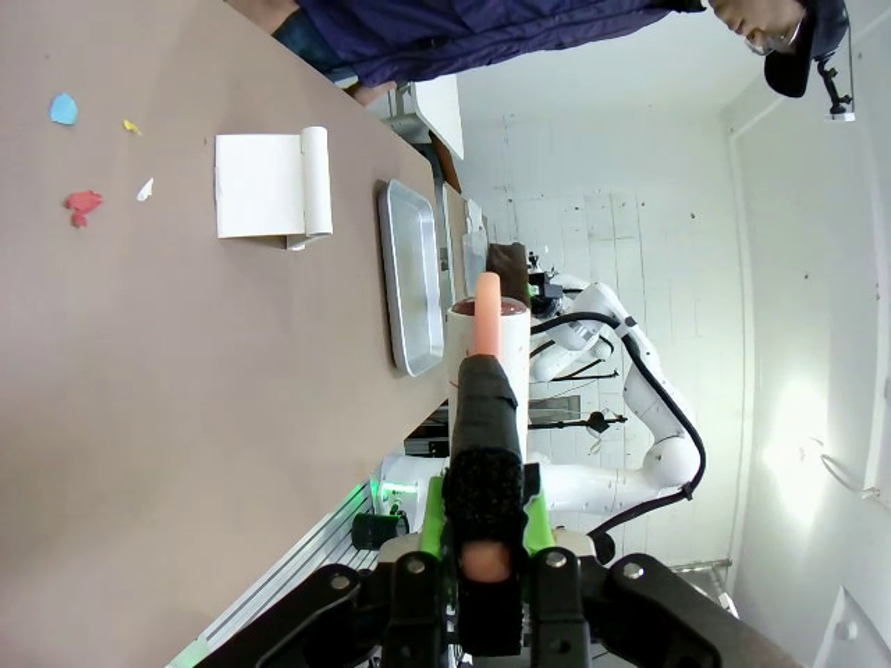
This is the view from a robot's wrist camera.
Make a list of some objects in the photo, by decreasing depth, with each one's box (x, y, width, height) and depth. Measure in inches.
silver metal tray: [379, 180, 65, 197]; 39.4 in
white notebook: [216, 127, 117, 122]; 17.7 in
red crumpled piece: [65, 191, 38, 37]; 11.0 in
blue crumpled piece: [49, 92, 29, 33]; 9.8 in

